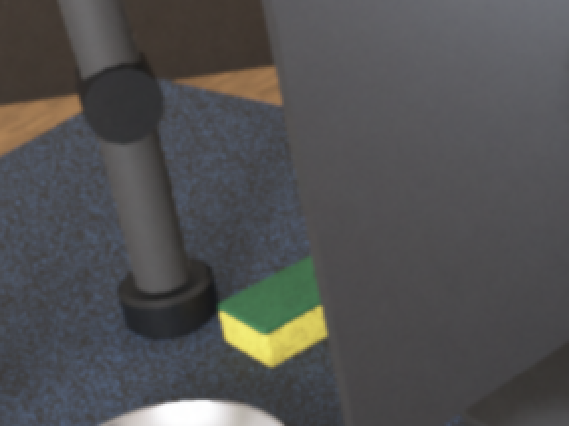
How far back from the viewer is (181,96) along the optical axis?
1.676m

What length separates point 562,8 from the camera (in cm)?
93.0

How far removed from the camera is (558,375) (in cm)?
110.2

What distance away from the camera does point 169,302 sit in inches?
48.53

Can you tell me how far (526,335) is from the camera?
984mm

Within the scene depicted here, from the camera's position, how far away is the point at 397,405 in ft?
3.041
